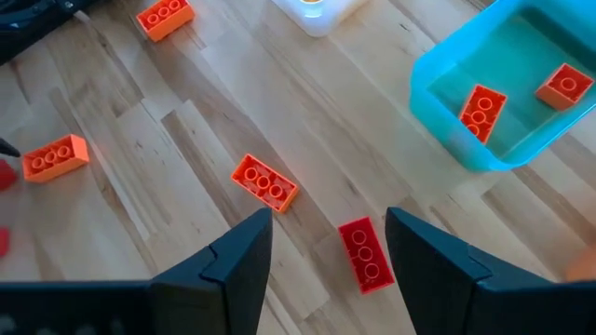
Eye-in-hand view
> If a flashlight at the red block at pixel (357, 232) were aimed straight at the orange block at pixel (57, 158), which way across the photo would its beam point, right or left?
left
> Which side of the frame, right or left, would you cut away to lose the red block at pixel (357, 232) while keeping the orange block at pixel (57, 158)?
right
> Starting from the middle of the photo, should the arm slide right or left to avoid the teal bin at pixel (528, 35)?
left
